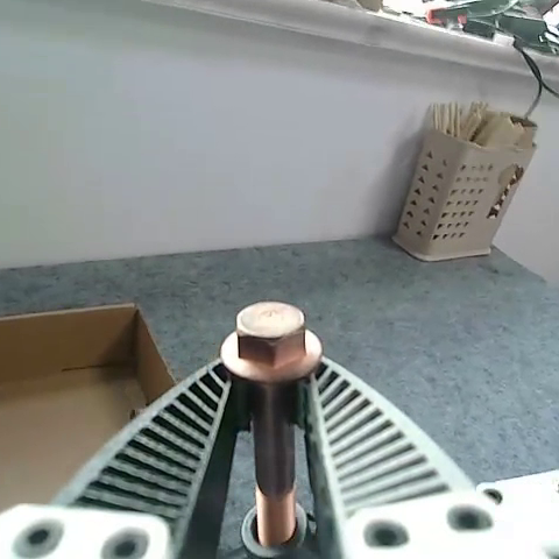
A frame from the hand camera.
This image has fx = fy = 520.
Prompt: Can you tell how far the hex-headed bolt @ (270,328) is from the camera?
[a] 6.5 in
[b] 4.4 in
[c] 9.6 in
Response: [b] 4.4 in

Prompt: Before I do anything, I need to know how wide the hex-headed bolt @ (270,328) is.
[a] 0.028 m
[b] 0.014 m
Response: [b] 0.014 m

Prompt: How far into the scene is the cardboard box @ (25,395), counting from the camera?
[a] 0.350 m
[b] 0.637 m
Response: [a] 0.350 m

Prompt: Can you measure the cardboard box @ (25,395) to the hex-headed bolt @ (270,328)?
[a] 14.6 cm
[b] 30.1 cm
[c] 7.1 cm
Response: [b] 30.1 cm

